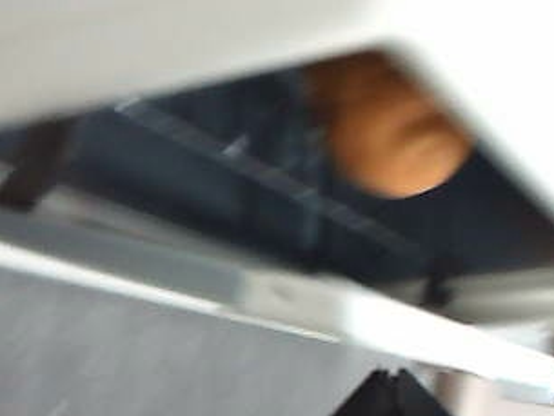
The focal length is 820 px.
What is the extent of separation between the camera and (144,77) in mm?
131

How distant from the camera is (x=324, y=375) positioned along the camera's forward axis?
482 mm

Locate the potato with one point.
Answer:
[385, 128]

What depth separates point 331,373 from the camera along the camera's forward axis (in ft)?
1.610

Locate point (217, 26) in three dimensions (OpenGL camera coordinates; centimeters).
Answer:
(-0.9, 2.7, -12.4)

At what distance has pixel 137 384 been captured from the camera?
1.170 ft

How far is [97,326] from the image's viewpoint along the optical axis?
0.344m

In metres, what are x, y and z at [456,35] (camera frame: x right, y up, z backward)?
(0.028, 0.027, -0.129)

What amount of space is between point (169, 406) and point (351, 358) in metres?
0.169

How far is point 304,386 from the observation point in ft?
1.520

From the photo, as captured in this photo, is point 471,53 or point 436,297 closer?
point 471,53

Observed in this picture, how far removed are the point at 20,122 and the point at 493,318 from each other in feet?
0.919

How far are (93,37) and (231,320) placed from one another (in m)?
0.293

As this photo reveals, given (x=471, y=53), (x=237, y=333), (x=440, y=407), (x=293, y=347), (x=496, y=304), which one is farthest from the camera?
(x=293, y=347)

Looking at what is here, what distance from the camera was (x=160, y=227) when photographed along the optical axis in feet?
0.936

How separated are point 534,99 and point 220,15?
7.6 centimetres

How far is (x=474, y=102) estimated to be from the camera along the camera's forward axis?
138mm

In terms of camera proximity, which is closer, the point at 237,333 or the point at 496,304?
the point at 496,304
